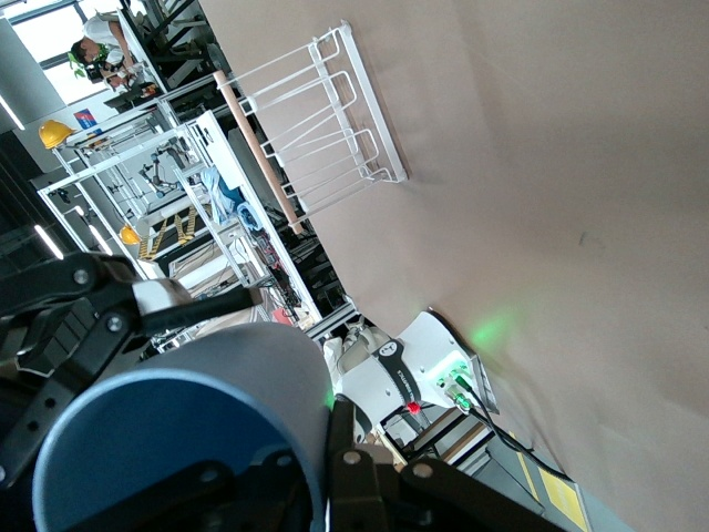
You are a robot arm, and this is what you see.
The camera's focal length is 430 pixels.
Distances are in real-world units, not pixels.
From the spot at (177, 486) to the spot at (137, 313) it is eleven centimetres.
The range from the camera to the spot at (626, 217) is thirty-six centimetres.
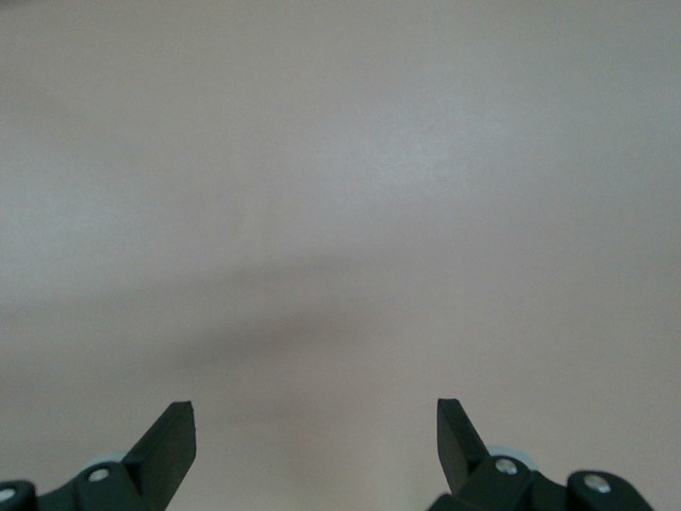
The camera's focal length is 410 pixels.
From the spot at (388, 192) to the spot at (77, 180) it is forty-six centimetres.
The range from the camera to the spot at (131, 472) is eleven centimetres.
